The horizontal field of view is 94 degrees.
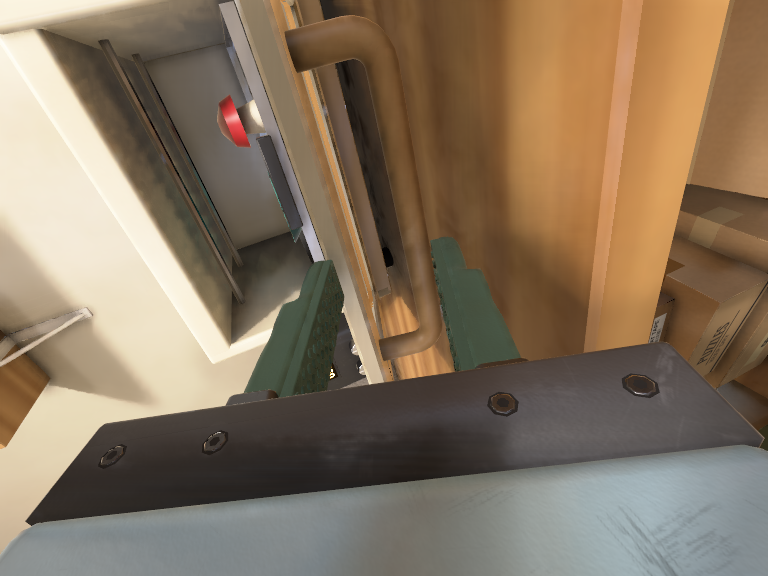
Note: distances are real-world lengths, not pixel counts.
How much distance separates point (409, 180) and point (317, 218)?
0.05 metres

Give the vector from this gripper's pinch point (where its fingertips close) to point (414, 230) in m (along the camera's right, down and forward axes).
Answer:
(0.015, -0.021, 0.024)

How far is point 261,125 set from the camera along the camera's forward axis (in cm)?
33.6

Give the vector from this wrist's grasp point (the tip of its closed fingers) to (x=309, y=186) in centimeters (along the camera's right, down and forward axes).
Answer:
(-3.1, -3.4, -0.5)

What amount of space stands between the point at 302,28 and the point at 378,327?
0.21 m

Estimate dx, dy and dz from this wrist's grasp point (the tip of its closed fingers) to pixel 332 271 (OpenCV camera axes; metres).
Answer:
(-0.022, 0.001, -0.006)

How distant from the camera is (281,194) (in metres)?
0.31

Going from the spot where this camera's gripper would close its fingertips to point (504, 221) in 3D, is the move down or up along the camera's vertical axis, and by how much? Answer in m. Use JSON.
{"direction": "up", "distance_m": 0.023}

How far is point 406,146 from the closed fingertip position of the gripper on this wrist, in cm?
5.5

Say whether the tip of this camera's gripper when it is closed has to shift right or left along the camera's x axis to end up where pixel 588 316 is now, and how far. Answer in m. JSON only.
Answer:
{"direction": "right", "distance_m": 0.078}

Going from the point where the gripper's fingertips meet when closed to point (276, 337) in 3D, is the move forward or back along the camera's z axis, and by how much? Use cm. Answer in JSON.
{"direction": "back", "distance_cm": 4.3}

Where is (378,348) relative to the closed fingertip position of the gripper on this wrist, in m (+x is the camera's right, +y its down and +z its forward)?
(-0.004, 0.043, 0.055)

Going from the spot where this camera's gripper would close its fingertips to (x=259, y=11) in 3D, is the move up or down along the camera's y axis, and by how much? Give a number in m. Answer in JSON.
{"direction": "up", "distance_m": 0.082}

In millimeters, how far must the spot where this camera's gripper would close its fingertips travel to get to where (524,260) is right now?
64

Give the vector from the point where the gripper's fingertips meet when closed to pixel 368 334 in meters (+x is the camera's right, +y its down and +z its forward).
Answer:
(-0.009, 0.033, 0.038)

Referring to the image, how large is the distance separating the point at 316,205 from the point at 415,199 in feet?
0.16

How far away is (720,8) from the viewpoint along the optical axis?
9.2cm

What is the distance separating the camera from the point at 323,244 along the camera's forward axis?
0.16 meters

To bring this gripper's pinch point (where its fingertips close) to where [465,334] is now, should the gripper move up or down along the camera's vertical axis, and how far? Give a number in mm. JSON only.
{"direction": "down", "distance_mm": 20}

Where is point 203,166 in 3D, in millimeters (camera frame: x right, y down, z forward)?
(-254, -171, 501)
